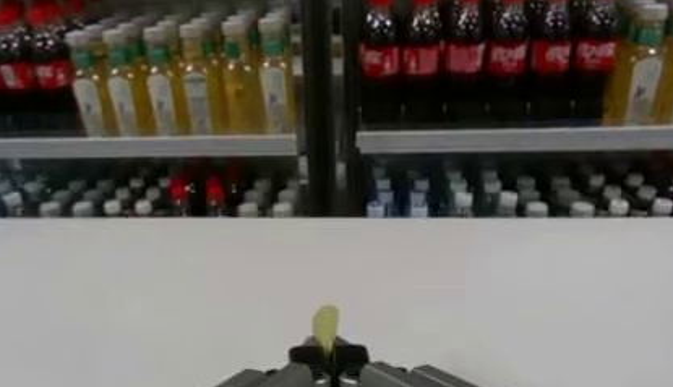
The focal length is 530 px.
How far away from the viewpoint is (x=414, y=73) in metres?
0.938

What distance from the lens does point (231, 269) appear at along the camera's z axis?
412mm

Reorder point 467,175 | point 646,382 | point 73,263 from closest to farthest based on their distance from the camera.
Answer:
point 646,382
point 73,263
point 467,175

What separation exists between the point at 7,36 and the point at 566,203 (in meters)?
1.090

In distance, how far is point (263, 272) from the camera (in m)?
0.405

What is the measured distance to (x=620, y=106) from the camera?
0.928 m

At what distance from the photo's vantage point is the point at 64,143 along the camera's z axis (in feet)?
3.291

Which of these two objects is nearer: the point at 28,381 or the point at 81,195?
the point at 28,381

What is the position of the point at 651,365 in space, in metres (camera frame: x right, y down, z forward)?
(0.178, 0.098, 0.300)

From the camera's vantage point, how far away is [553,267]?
39.7cm

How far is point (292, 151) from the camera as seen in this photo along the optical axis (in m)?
0.985

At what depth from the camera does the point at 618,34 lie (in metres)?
0.919

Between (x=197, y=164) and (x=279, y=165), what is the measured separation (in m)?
0.182

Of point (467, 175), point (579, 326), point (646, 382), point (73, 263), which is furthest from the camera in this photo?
point (467, 175)

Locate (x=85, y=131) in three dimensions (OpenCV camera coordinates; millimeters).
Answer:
(-493, -120, 1028)

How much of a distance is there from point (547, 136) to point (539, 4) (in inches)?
8.45

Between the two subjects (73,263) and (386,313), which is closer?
(386,313)

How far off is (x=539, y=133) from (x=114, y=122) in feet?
2.547

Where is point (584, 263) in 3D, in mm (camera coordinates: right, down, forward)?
(186, 53, 403)

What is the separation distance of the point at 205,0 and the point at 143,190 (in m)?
0.446

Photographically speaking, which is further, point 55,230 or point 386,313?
point 55,230

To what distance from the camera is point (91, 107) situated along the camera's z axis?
1002 millimetres

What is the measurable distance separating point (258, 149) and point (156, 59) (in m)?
0.247
